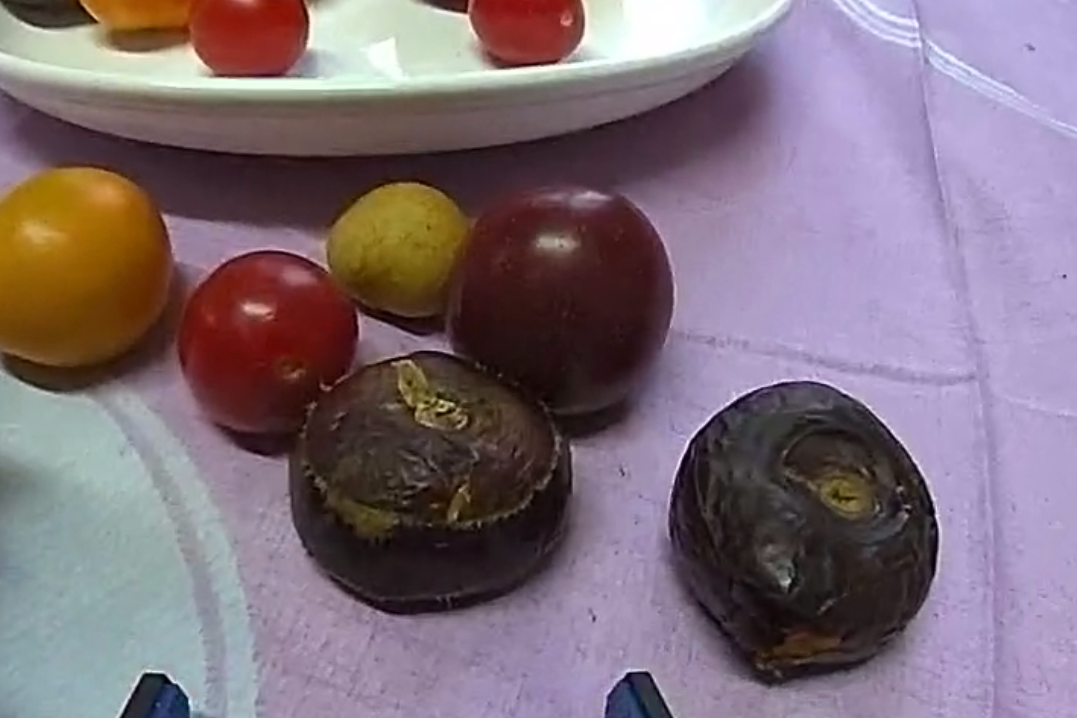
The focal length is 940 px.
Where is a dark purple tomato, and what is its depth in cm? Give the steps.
Location: (559, 298)
Opposite edges: (471, 226), (656, 353)
Size in the image = √((656 − 471)² + (353 − 226)²) = 224 px
True size ≈ 3.6 cm
Distance from the camera = focal length × true size / size in the image = 940 × 3.6 / 224 = 15.1 cm
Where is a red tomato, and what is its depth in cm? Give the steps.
Location: (268, 339)
Opposite edges: (201, 411), (323, 268)
Size in the image = √((323 − 201)² + (411 − 268)²) = 188 px
True size ≈ 3.1 cm
Distance from the camera = focal length × true size / size in the image = 940 × 3.1 / 188 = 15.5 cm
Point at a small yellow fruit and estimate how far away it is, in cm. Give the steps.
Location: (400, 248)
Opposite edges: (371, 315), (415, 182)
Size in the image = √((415 − 371)² + (315 − 182)²) = 140 px
True size ≈ 2.6 cm
Distance from the camera = focal length × true size / size in the image = 940 × 2.6 / 140 = 17.5 cm
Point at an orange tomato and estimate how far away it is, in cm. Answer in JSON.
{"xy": [63, 267], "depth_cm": 15.2}
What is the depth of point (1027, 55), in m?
0.245
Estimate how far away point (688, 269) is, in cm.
18.8
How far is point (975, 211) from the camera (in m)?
0.196
